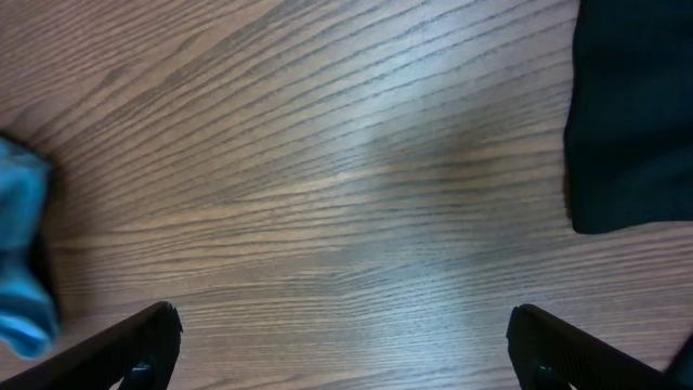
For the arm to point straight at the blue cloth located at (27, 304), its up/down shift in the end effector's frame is 16 centimetres down.
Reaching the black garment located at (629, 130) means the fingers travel 16 centimetres right, 2 centimetres up and 12 centimetres forward.
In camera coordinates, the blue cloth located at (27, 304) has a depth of 33 centimetres.
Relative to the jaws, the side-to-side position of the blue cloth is 30 centimetres left.
